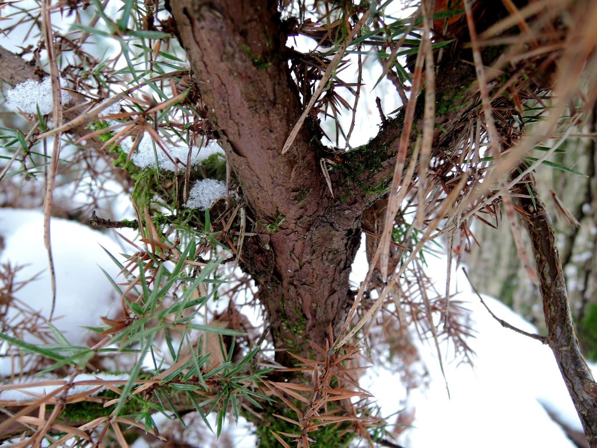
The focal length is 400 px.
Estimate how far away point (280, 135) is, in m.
0.164
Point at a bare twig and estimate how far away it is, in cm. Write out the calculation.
Location: (501, 320)
Opposite edges: (462, 270), (546, 343)
Size in pixels = √((546 - 462)² + (343 - 270)²) = 111 px
Physical size ≈ 5.5 cm
Depth = focal length × physical size / size in pixels = 400 × 5.5 / 111 = 19.8 cm
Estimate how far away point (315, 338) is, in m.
0.228
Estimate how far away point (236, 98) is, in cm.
15.1
